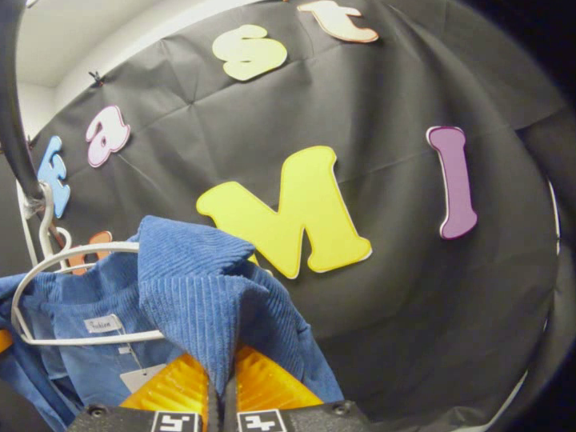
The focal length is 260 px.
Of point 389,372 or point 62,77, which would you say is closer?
point 389,372

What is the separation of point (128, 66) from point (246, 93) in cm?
51.2

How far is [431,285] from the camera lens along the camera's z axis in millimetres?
525

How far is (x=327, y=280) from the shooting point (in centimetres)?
54.1

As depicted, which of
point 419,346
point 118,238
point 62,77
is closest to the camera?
point 419,346

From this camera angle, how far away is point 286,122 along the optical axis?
0.577 metres

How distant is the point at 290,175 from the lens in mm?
558

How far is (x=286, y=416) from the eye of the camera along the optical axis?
0.059 m

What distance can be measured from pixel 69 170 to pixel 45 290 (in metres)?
0.798

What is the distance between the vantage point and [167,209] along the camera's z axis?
60.3 centimetres

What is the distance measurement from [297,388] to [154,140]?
737 mm

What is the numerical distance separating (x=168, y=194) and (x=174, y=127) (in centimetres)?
21.8

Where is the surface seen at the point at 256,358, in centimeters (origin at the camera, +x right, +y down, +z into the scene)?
(-1.1, 7.9, 10.8)

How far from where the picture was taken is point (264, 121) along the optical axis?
586 millimetres

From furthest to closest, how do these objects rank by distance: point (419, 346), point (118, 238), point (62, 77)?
point (62, 77) > point (118, 238) > point (419, 346)

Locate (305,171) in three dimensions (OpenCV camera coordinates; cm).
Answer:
(4.0, -10.9, 55.4)

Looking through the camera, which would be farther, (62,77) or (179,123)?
(62,77)

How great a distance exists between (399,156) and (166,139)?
59.1 cm

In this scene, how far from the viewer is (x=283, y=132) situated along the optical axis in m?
0.577

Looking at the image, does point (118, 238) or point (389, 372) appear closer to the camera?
point (389, 372)

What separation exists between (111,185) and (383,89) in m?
0.823

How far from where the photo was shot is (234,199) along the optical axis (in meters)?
0.575

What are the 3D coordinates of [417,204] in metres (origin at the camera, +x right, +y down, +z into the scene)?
(0.291, -0.035, 0.522)
